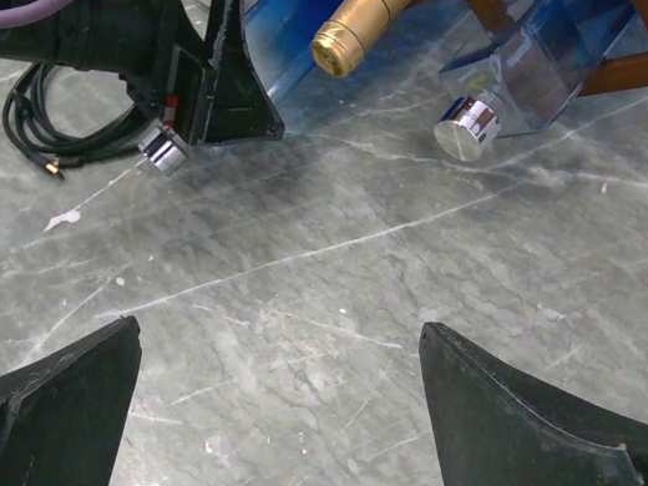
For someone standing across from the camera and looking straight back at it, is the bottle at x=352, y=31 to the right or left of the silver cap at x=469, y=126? Right
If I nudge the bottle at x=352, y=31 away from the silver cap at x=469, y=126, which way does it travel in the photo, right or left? Left
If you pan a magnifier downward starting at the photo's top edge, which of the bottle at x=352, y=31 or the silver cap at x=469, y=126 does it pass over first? The bottle
